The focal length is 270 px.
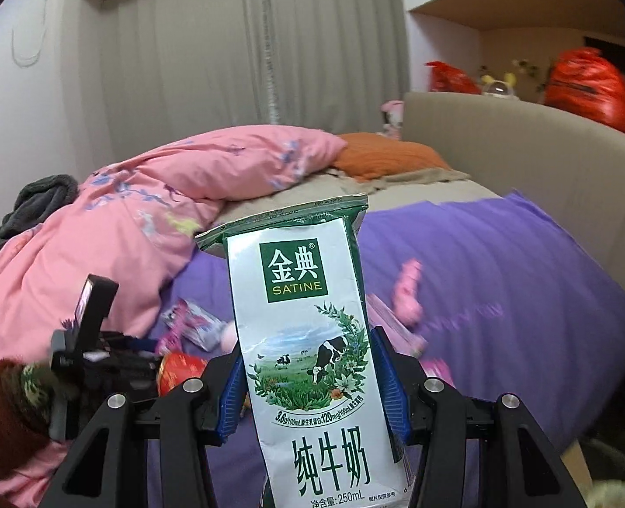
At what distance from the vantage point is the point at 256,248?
0.355 feet

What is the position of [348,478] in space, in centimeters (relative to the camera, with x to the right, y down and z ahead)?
(1.4, 8.3, 7.4)

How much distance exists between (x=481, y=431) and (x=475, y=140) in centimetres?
106.3

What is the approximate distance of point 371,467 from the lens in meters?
0.08

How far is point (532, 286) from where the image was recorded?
0.35m

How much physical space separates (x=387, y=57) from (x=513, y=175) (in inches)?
67.75

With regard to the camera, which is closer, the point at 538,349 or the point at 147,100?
the point at 538,349

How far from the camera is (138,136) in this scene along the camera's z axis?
172.1 centimetres

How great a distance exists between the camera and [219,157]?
680mm

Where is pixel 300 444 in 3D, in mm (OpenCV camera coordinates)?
(-5, 69, 81)

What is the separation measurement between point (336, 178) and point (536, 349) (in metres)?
0.80

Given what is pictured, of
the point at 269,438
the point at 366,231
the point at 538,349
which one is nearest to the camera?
the point at 269,438

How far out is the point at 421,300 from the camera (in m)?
0.37

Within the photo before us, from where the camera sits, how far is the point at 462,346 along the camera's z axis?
28.7cm

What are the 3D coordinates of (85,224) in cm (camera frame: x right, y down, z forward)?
(-40.4, -5.8, 35.2)

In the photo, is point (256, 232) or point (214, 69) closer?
point (256, 232)

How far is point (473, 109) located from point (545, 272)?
2.419 feet

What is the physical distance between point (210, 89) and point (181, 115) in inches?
11.88

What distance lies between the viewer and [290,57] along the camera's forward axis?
1.65 meters

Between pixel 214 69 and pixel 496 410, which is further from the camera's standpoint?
pixel 214 69

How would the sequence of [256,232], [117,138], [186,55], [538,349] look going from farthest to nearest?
[117,138] > [186,55] > [538,349] > [256,232]

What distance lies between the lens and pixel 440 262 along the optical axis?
17.59 inches

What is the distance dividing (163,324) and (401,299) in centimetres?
36.3
